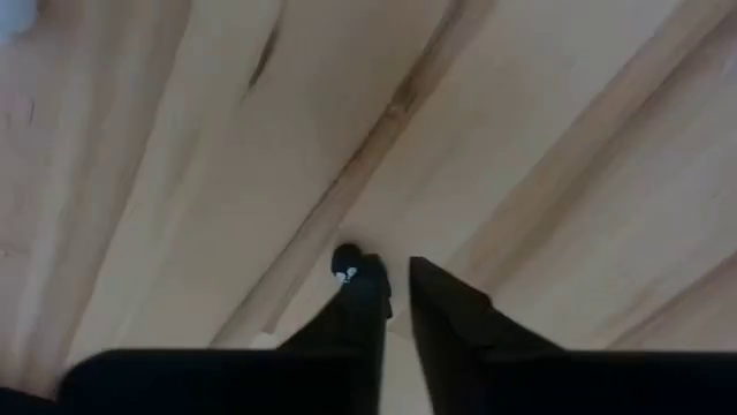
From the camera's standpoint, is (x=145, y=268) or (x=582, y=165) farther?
(x=145, y=268)

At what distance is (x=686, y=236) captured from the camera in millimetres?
140

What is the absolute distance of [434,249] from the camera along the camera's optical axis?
0.142m

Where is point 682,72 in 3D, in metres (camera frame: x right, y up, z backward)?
(0.093, 0.042, -0.111)

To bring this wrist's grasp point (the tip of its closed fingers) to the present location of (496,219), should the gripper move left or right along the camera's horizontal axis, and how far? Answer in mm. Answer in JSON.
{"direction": "right", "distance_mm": 36}

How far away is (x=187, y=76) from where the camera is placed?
0.364 ft

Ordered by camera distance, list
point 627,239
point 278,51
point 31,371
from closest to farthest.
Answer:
point 278,51 < point 627,239 < point 31,371

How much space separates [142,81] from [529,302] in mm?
162

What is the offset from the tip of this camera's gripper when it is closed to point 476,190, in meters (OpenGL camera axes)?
(0.027, 0.026, -0.021)

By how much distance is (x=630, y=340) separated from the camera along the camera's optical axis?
167 mm

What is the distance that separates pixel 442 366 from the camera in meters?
0.077

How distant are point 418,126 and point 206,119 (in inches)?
2.64

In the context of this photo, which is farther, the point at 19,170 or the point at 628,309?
the point at 628,309

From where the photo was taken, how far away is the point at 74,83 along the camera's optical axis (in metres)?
0.111

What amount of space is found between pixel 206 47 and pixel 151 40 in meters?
0.016

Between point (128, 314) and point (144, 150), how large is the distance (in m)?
0.079

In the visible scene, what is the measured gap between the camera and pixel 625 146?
0.122 m

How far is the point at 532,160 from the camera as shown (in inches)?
4.90

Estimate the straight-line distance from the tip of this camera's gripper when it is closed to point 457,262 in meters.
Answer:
0.043

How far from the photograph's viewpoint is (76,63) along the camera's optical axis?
109mm

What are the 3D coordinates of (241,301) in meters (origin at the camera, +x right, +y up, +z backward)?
(-0.054, -0.038, -0.155)

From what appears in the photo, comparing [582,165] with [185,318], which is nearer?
[582,165]

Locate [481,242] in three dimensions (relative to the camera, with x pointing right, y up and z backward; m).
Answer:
(0.042, -0.012, -0.141)

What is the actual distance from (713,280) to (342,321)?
167 mm

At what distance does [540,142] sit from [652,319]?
105 mm

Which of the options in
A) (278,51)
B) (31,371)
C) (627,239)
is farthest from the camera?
(31,371)

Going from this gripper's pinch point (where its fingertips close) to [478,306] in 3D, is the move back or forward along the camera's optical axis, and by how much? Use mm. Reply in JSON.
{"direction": "back", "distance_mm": 36}
